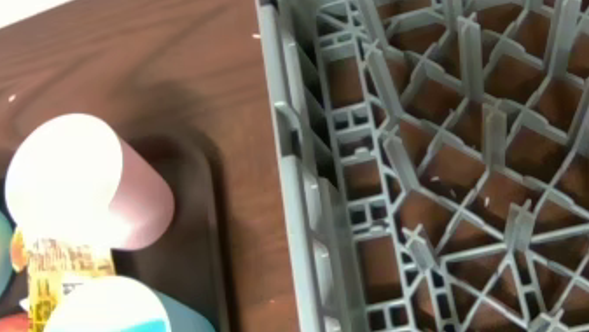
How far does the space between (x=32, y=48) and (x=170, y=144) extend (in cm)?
17.7

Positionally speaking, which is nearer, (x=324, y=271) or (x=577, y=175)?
(x=324, y=271)

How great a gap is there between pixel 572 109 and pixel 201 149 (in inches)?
10.15

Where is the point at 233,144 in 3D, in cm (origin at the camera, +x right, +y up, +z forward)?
(-4.2, 1.5, 42.2)

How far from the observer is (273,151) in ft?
1.34

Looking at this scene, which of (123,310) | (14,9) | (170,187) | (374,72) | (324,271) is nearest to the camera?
(324,271)

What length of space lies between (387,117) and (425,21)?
80 mm

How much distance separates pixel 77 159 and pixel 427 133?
22.6cm

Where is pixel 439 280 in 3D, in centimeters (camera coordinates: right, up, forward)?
(8.7, -6.8, 32.8)

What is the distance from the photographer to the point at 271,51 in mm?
321

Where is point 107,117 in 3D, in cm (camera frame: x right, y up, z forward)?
(-14.3, 3.7, 46.7)

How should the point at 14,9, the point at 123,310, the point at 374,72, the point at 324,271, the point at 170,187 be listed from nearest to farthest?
the point at 324,271 → the point at 374,72 → the point at 123,310 → the point at 170,187 → the point at 14,9

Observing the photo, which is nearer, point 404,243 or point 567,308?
point 567,308

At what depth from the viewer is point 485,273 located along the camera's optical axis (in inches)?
12.63

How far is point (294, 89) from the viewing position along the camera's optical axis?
1.067ft

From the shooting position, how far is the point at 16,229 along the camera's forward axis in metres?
0.42

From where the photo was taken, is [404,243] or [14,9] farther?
[14,9]

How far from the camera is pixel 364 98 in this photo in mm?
380

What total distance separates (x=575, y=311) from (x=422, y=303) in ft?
0.28

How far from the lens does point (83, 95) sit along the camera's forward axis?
48.4cm

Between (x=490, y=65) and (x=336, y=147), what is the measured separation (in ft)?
0.38

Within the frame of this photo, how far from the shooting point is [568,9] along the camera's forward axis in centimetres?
28.4

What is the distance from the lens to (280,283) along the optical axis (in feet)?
1.22
